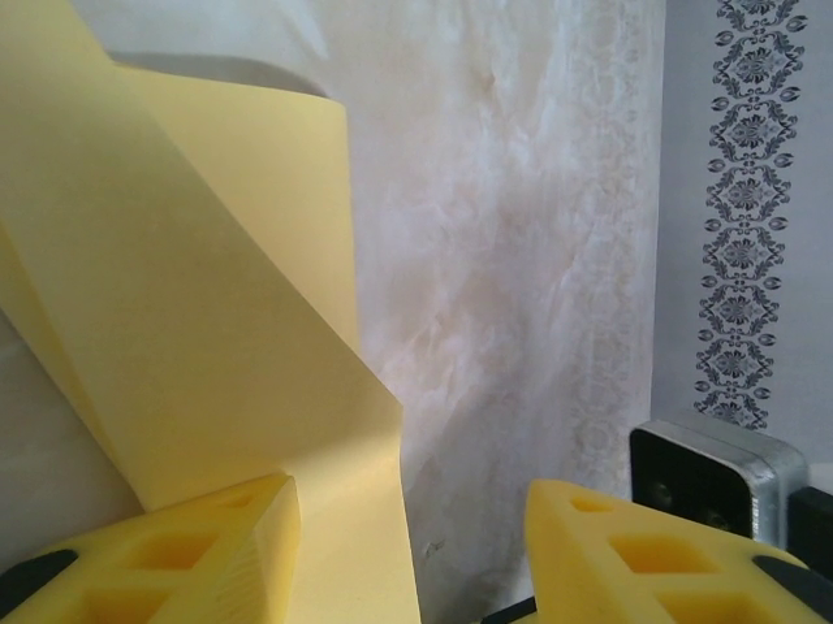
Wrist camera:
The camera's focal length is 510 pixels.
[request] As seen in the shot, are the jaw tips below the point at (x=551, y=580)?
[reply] no
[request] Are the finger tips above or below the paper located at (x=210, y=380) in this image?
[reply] below
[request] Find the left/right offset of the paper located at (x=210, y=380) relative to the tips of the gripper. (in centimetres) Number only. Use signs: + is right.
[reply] -3.4
